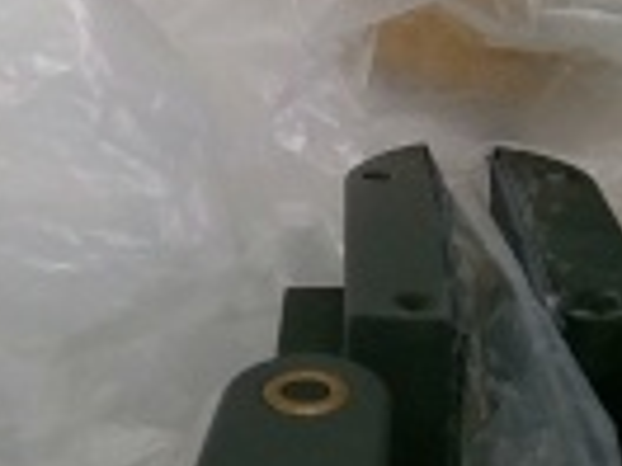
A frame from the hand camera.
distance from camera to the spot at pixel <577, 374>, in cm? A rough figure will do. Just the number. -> 8
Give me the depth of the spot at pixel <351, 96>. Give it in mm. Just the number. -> 131
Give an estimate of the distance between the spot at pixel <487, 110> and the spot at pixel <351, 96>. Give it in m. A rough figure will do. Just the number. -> 0.02
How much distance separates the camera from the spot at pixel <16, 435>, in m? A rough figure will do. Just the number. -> 0.10
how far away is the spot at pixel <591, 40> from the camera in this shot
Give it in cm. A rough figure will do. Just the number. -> 13
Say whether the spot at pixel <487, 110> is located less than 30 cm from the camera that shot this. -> Yes
